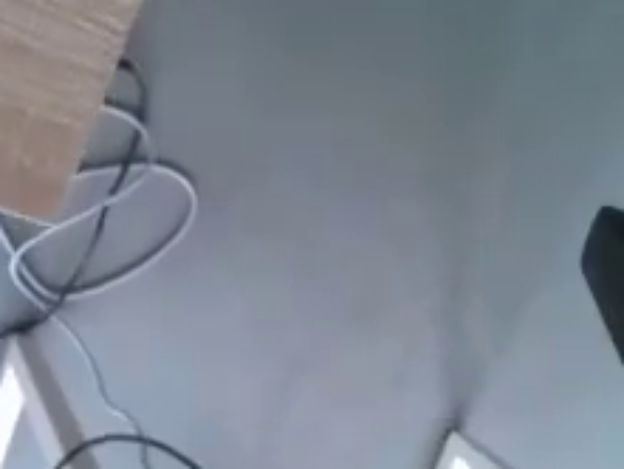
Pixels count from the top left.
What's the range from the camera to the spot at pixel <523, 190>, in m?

Its depth is about 1.405 m.

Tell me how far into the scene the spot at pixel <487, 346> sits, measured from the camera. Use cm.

Around 146.7 cm.

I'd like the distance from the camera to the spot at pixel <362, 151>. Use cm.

Approximately 125.9 cm.

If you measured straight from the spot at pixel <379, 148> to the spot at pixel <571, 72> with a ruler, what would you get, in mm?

Estimated: 309 mm.

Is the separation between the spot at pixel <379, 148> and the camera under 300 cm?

Yes

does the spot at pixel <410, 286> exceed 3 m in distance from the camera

No

